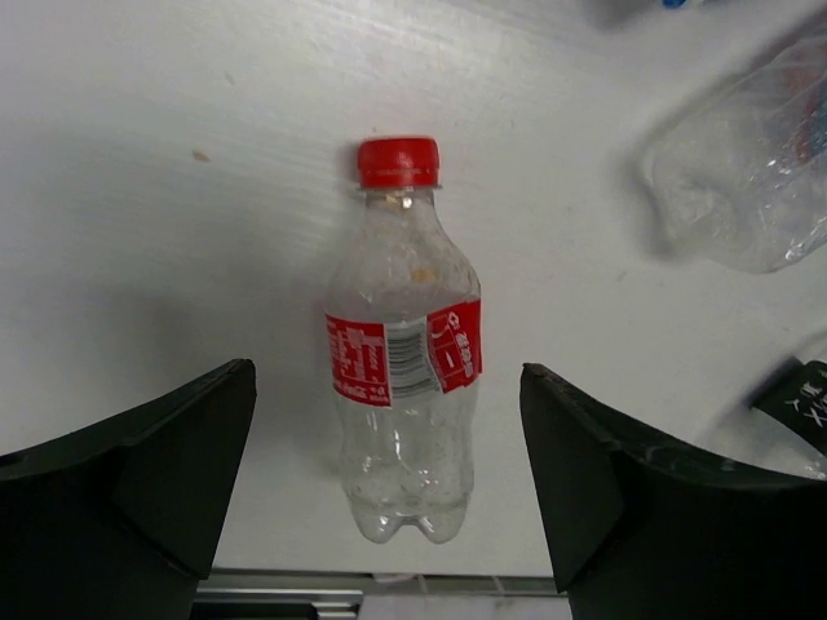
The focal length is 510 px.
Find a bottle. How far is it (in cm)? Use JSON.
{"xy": [403, 306], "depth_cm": 18.0}
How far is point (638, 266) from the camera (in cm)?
25.3
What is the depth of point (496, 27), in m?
0.20
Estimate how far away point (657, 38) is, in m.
0.21
